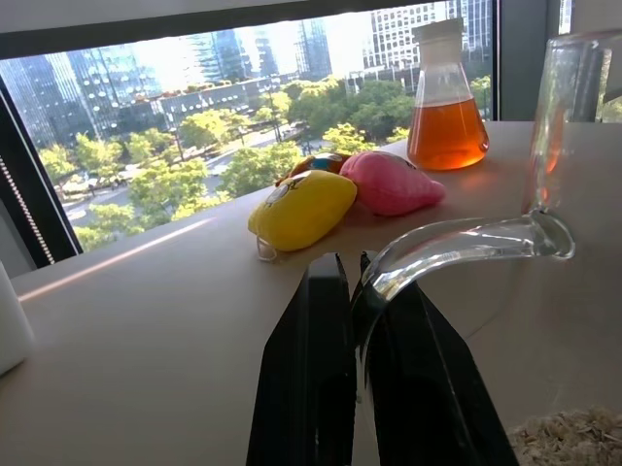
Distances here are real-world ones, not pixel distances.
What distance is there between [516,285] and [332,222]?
17.6 cm

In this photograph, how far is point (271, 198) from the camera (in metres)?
0.34

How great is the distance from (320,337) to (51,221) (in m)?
0.70

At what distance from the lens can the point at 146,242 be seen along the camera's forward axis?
1.504ft

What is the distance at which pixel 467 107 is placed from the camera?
1.419 ft

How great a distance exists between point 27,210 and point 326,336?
0.69m

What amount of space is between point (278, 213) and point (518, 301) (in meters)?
0.20

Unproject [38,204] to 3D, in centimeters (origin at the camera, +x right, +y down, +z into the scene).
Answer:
(-44.3, -5.2, 59.8)

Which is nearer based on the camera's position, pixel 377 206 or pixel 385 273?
pixel 385 273

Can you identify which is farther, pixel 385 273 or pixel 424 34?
pixel 424 34

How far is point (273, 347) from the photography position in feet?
0.22

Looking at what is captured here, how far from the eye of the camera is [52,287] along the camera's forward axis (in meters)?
0.39

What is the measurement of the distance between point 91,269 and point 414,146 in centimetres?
40.0

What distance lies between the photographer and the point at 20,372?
0.847ft

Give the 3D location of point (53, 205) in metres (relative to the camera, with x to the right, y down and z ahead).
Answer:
(-0.435, -0.052, 0.624)

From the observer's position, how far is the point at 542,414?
5.22 inches

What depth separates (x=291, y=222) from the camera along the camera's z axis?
0.32m

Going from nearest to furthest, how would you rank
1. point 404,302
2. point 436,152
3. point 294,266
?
point 404,302
point 294,266
point 436,152

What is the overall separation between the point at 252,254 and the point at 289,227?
0.176 ft

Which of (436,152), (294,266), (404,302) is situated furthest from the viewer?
(436,152)

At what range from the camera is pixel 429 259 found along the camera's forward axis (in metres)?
0.08

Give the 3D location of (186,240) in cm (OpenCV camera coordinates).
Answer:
(-14.7, 0.4, 43.5)
